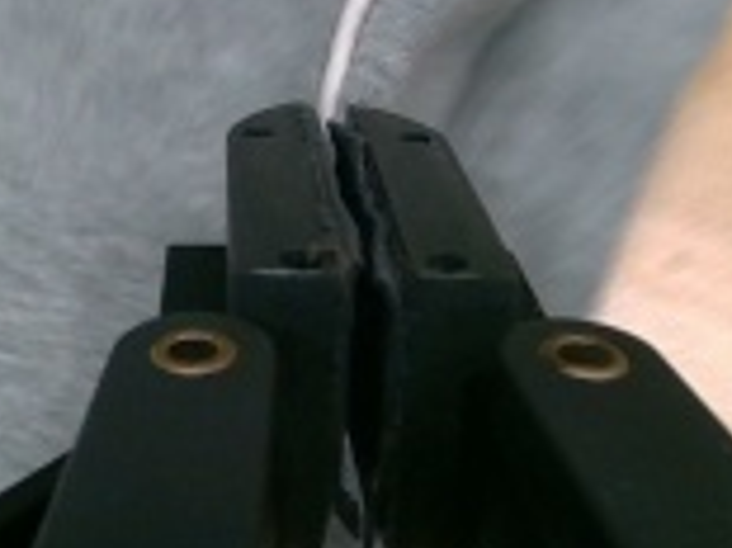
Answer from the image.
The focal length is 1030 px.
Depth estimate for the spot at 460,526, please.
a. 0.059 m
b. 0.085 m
b

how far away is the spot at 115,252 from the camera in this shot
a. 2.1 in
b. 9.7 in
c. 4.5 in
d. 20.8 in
c

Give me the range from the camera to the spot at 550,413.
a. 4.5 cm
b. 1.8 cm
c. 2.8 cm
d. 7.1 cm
d

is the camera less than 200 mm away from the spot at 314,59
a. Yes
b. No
a

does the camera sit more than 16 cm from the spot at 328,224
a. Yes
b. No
b

